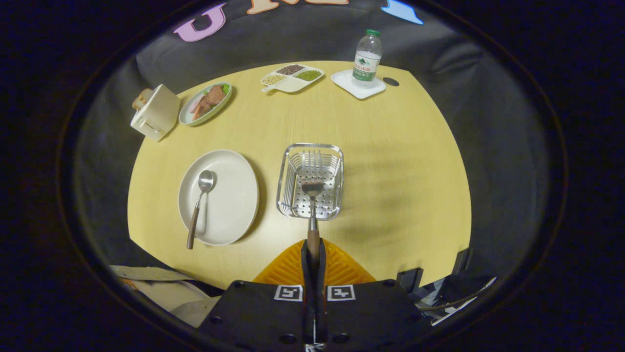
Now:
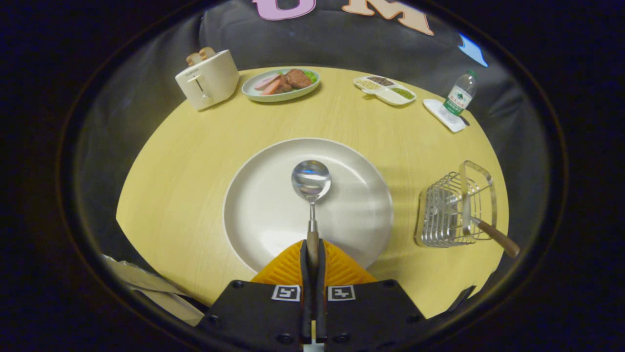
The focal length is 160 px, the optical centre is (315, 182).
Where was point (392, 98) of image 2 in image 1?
[292, 86]
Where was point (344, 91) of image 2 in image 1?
[252, 93]
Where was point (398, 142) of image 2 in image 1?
[286, 130]
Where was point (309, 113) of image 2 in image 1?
[222, 125]
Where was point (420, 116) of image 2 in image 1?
[325, 94]
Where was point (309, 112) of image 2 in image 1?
[222, 125]
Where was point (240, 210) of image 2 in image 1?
[190, 206]
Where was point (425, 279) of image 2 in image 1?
hidden
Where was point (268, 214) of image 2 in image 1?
[203, 205]
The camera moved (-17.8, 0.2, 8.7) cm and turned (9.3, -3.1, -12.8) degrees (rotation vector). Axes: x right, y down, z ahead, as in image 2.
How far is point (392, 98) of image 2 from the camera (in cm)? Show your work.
In image 1: (292, 86)
Lens distortion: too large to triangulate
Depth ~ 32.0 cm
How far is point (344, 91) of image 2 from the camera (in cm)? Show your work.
In image 1: (252, 93)
Lens distortion: too large to triangulate
Depth ~ 35.4 cm
